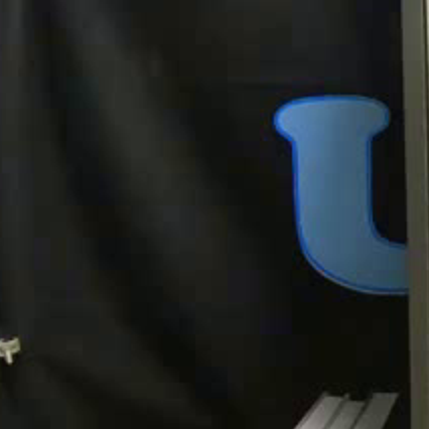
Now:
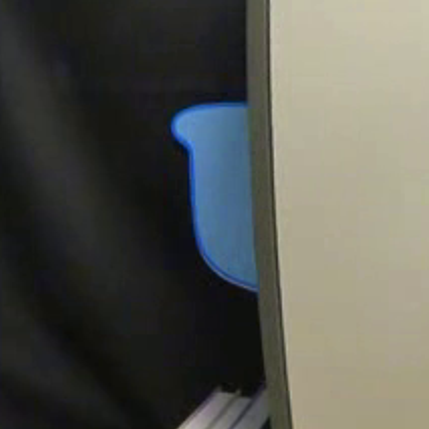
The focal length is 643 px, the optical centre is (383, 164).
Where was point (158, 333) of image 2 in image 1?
[253, 334]
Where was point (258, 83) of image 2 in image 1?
[415, 70]
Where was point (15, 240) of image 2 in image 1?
[103, 237]
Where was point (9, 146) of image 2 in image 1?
[98, 139]
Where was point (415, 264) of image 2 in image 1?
out of view
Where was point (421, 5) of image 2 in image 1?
out of view
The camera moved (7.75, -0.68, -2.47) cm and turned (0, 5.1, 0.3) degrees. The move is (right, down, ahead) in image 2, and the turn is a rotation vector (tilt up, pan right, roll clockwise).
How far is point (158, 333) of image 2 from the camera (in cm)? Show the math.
In image 1: (253, 334)
Lens distortion: too large to triangulate
Depth ≈ 95.9 cm
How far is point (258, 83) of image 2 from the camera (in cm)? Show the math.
In image 1: (415, 70)
Lens distortion: too large to triangulate
Depth ≈ 48.5 cm
